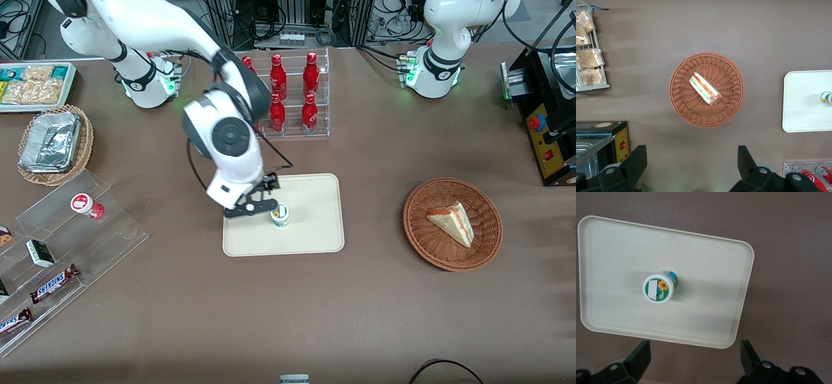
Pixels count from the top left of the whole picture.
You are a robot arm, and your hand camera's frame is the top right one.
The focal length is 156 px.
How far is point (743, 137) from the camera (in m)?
0.656
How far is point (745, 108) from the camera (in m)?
0.639
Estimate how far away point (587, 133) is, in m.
0.521
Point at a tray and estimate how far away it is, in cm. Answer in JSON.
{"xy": [804, 100], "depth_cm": 63.5}
